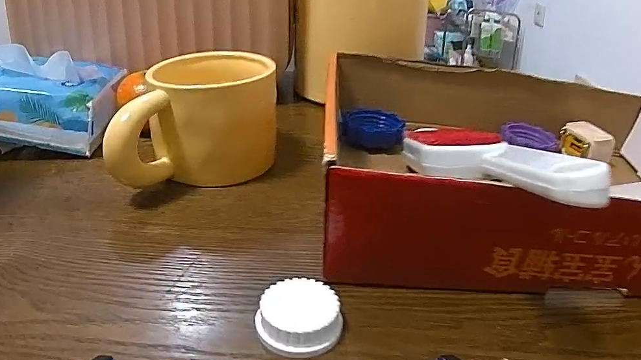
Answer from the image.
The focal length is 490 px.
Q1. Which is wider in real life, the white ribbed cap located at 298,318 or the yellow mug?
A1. the yellow mug

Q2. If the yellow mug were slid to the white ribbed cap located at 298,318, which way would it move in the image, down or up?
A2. down

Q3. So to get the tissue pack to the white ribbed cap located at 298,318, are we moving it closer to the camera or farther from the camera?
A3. closer

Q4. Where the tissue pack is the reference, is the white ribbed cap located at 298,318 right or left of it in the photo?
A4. right

